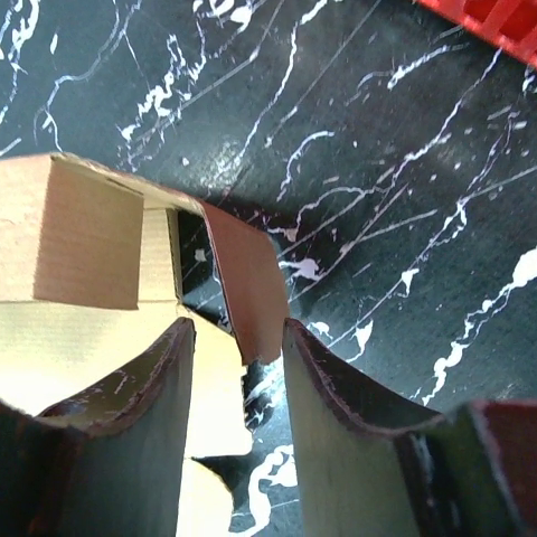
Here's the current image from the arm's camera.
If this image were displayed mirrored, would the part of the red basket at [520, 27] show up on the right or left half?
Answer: left
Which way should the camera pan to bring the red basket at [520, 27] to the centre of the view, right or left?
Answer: right
